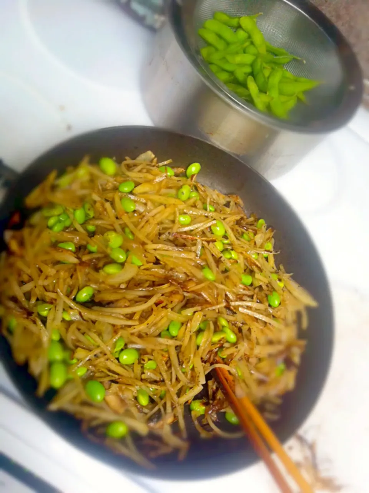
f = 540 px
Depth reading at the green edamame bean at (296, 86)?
~59.3 cm
